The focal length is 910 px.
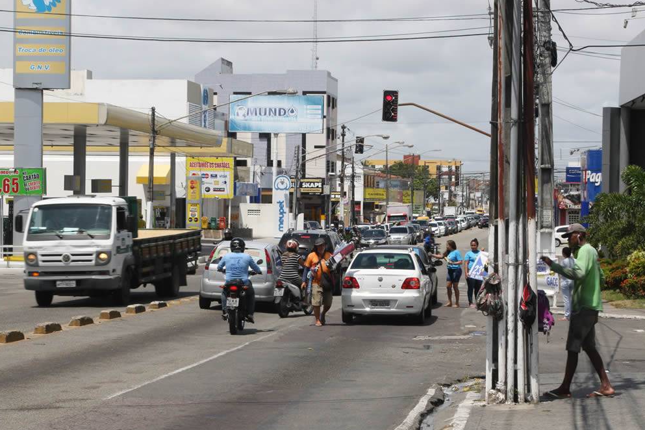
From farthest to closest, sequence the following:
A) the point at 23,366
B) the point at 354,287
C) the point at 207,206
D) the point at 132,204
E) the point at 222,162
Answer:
the point at 207,206 > the point at 222,162 > the point at 132,204 > the point at 354,287 > the point at 23,366

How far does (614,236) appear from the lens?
27.5 metres

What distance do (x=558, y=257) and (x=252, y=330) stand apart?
1228cm

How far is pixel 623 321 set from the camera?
19877mm

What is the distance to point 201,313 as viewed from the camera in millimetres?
20748

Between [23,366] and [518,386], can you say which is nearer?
[518,386]

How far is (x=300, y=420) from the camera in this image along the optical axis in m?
9.10

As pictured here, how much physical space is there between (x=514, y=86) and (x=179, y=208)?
211 feet

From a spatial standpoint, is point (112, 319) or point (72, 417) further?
point (112, 319)

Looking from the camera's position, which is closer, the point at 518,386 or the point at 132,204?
the point at 518,386

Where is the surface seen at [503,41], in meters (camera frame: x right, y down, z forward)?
(1.93, -1.85, 9.70)

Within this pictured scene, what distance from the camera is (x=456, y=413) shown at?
30.8 feet

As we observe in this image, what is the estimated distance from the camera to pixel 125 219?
70.6 ft

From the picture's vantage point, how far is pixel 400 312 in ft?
60.6

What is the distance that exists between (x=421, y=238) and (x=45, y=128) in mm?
37831

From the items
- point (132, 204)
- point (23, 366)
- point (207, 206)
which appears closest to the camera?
point (23, 366)

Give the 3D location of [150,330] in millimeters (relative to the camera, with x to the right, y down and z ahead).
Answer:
(-3227, 2173, 17076)

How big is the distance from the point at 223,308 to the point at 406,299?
3.97 meters

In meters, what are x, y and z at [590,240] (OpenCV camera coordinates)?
(8.84, 0.83, 30.10)

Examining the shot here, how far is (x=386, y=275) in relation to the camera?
61.1 ft

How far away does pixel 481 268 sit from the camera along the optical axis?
21.7 m

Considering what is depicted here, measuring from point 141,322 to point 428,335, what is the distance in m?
5.82

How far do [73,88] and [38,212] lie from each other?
5902 cm
